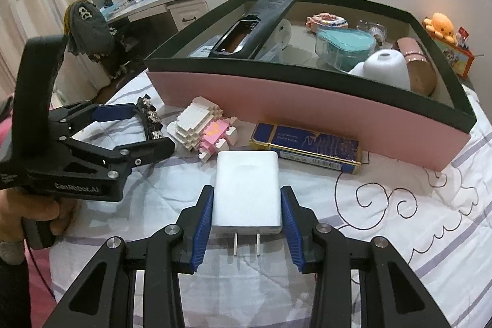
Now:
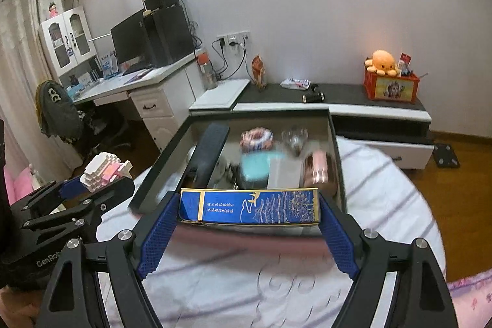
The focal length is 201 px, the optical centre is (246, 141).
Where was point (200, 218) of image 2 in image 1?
moved
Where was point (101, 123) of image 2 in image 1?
[133, 40]
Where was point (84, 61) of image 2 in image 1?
out of view
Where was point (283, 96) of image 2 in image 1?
hidden
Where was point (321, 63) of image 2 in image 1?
hidden
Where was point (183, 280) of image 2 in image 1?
[202, 175]
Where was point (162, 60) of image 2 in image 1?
out of view
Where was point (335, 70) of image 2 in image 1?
hidden
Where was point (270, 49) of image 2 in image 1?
out of view
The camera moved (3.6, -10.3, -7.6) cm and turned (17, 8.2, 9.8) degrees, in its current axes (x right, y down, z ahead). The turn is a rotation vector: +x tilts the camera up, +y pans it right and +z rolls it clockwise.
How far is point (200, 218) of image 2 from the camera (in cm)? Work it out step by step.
In image 1: it moved, so can't triangulate
Depth by eye: about 10.1 cm
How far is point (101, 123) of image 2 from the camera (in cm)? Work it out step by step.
In image 1: (133, 40)
Lens distortion: too large to triangulate
Depth by eye: about 151.1 cm
